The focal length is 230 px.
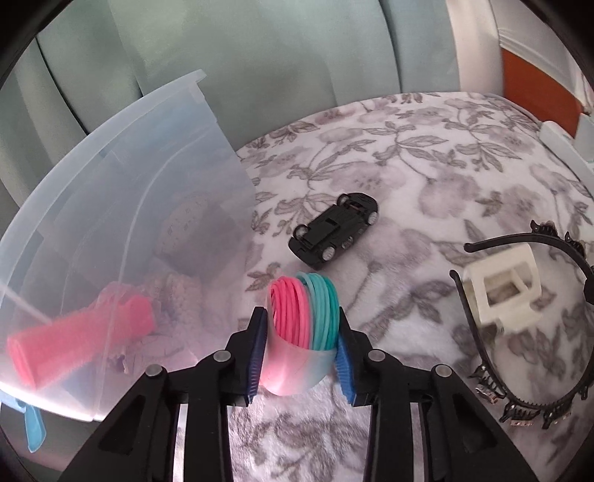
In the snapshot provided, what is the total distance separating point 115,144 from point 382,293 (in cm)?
17.5

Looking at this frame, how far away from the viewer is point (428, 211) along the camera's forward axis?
159 mm

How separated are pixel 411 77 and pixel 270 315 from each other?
388mm

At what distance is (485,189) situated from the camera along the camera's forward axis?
14.3 centimetres

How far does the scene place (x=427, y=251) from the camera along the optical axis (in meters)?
0.143

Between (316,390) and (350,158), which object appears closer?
(316,390)

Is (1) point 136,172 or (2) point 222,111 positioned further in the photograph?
(2) point 222,111

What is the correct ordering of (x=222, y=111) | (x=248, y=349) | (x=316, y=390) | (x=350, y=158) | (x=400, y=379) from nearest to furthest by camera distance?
(x=400, y=379) → (x=248, y=349) → (x=316, y=390) → (x=350, y=158) → (x=222, y=111)

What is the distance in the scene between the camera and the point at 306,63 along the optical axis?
238mm

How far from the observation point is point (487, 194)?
141mm

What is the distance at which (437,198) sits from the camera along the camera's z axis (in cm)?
16.1

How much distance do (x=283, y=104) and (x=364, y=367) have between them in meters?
0.359

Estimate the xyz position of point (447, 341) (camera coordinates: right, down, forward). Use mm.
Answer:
(89, 51, 106)

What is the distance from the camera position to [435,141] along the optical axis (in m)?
0.199

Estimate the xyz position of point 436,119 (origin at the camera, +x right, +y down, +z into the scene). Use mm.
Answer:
(186, -180, 220)

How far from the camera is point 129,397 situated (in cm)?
4.9

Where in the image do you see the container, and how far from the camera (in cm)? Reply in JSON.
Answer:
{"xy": [123, 207], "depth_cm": 8.6}

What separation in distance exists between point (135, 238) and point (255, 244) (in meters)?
0.132
